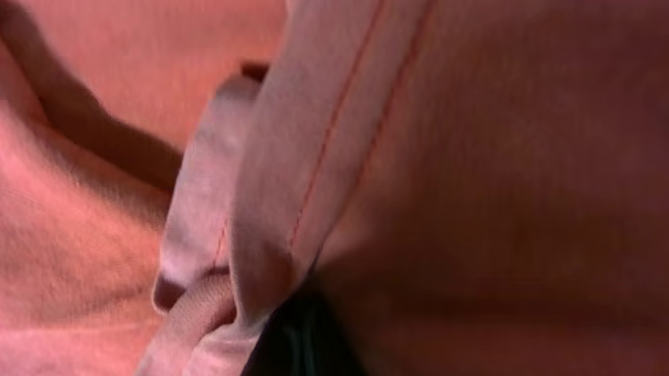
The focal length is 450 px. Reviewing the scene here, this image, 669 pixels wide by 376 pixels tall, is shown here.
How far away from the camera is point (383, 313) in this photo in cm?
9.4

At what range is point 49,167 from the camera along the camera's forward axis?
0.10 meters

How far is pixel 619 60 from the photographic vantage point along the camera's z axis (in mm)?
75

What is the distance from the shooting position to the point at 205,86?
0.09 metres

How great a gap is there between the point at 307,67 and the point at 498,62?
0.109ft

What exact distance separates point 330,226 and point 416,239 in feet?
0.06

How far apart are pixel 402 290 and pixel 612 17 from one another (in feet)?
0.20

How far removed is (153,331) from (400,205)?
68 mm

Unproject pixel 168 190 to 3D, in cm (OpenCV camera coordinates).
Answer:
(-3.9, 0.1, 10.1)

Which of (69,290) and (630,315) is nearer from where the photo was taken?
(630,315)

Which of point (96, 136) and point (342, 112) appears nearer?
point (342, 112)

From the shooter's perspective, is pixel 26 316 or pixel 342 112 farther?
pixel 26 316

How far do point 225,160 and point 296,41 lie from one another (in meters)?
0.03

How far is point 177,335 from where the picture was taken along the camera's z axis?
0.328ft

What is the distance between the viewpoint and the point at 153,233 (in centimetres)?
9.8

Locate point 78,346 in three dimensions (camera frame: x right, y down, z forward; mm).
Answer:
(-68, 42, 115)

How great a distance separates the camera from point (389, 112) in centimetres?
8.1

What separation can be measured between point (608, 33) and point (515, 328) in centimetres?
5.6

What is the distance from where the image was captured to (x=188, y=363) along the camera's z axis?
0.10 m

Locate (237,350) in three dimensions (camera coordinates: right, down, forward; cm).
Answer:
(-2.1, 3.5, 9.5)

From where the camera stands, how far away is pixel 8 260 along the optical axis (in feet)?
0.35
